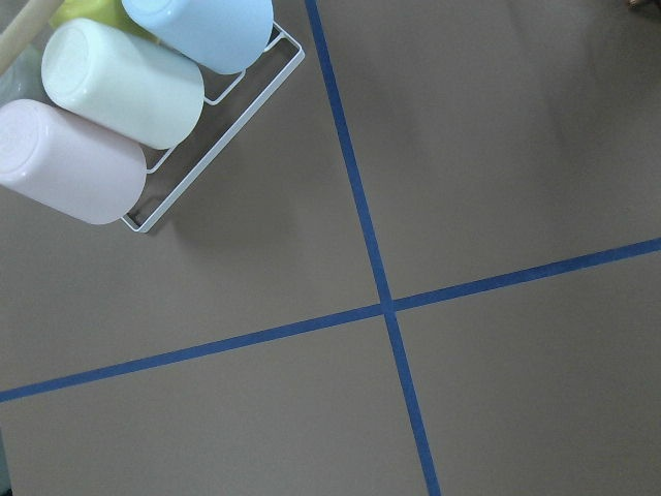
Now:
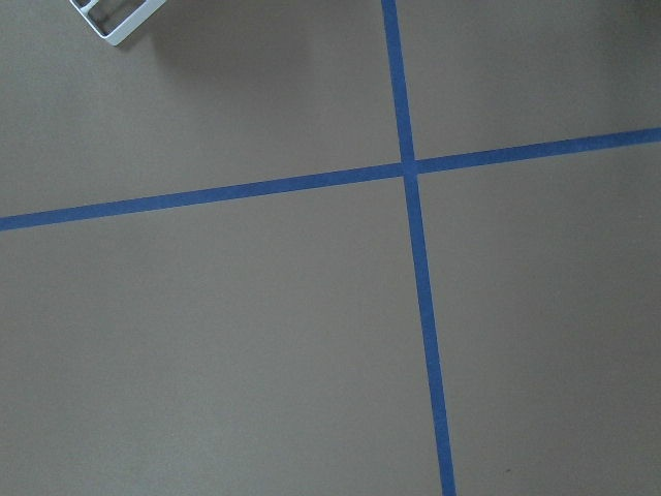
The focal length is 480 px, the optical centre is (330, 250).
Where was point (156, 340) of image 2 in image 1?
[194, 471]
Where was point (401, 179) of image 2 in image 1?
[382, 317]
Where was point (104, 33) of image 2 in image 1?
[137, 225]
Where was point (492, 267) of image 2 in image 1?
[470, 387]
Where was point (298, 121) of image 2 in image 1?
[292, 277]
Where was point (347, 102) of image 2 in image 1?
[330, 258]
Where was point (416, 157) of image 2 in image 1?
[393, 298]
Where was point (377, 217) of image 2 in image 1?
[365, 351]
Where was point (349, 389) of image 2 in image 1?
out of view
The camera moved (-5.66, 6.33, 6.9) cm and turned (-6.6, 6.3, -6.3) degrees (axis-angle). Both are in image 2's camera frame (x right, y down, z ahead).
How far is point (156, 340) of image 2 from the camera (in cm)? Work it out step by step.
Same point in image 1: (194, 471)
Lens distortion: small
With the camera's turn undone = (194, 471) rotated by (6.6, -6.3, 6.3) degrees = (122, 396)
Parallax in y = 396 - 340 = 56 px
Pixels from centre = 396 - 250 = 146 px
Depth = (focal length * move down - pixels from centre * move ahead) / parallax = (480 * 6.33 - 146 * 6.9) / 56 = (3038.4 - 1007.4) / 56 = 2031 / 56 = 36.3 cm
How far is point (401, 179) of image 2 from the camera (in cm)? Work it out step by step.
Same point in image 1: (382, 317)
Lens distortion: small
With the camera's turn undone = (382, 317) rotated by (6.6, -6.3, 6.3) degrees = (324, 263)
Parallax in y = 263 - 179 = 84 px
Pixels from centre = 263 - 250 = 13 px
Depth = (focal length * move down - pixels from centre * move ahead) / parallax = (480 * 6.33 - 13 * 6.9) / 84 = (3038.4 - 89.7) / 84 = 2948.7 / 84 = 35.1 cm
